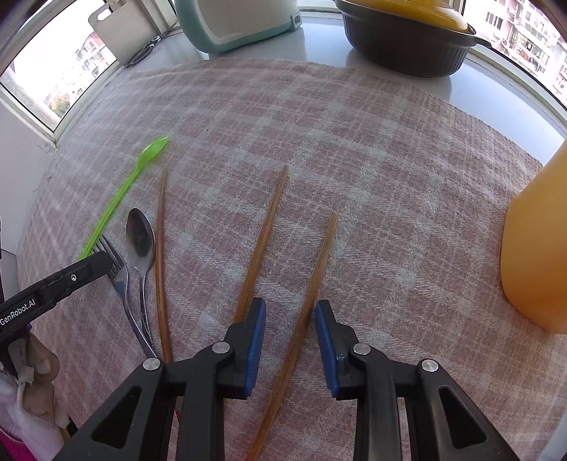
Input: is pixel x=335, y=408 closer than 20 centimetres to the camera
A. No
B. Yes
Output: B.
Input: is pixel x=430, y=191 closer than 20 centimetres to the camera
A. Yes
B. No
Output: A.
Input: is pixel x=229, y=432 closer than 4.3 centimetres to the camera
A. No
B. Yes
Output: A.
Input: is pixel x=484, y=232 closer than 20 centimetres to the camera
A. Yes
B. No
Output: A.
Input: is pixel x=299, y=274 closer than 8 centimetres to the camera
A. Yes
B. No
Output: B.
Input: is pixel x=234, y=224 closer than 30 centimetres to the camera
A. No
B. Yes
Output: B.
